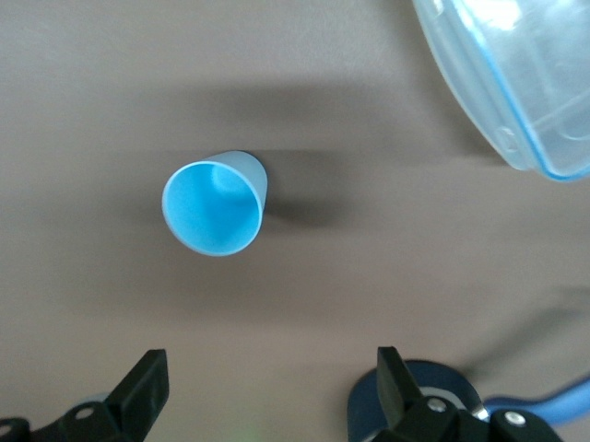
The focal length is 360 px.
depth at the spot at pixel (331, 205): 346mm.
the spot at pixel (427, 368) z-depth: 402mm.
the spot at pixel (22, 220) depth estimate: 389mm.
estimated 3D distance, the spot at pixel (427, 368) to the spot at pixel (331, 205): 222mm.
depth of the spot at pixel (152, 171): 351mm.
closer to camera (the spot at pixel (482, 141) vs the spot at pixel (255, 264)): The spot at pixel (482, 141).
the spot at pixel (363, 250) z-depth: 362mm.
